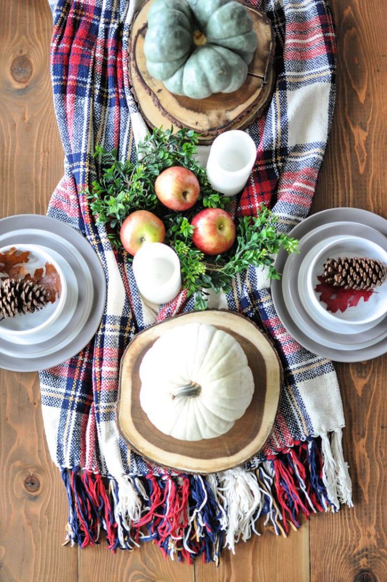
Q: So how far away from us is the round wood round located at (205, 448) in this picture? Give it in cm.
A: 129.0 cm.
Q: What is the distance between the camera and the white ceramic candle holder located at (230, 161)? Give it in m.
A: 1.337 m.
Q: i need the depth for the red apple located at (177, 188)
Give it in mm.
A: 1283 mm.
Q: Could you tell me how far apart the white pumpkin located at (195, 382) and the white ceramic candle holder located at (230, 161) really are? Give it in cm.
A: 38.8 cm.
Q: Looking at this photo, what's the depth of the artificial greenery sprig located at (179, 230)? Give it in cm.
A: 130.3 cm.
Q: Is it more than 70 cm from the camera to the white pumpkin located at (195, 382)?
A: Yes.
